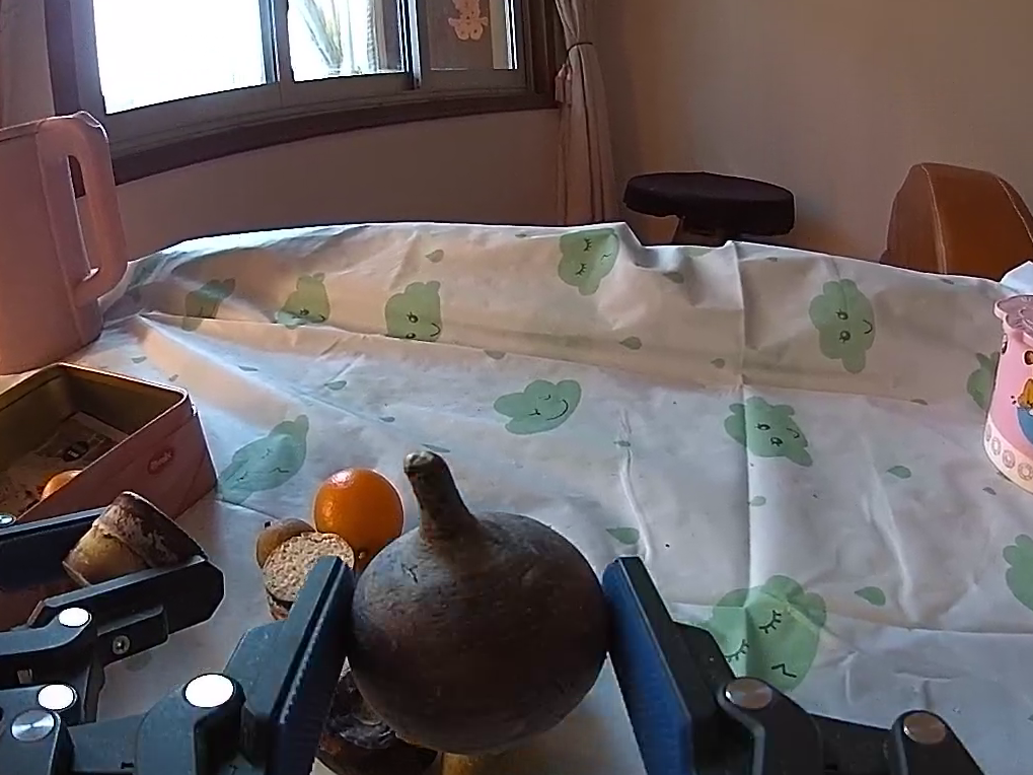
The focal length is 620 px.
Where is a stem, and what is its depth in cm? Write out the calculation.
Position in the image: (440, 501)
Edge pixels: (429, 451), (451, 538)
Apparent size = sqrt((451 - 429)**2 + (538 - 451)**2) = 90 px
Real size ~ 1.5 cm
Depth = focal length * real size / apparent size = 620 * 1.5 / 90 = 10.3 cm
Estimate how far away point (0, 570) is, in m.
0.130
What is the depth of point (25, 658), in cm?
9.2
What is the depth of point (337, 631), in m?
0.101
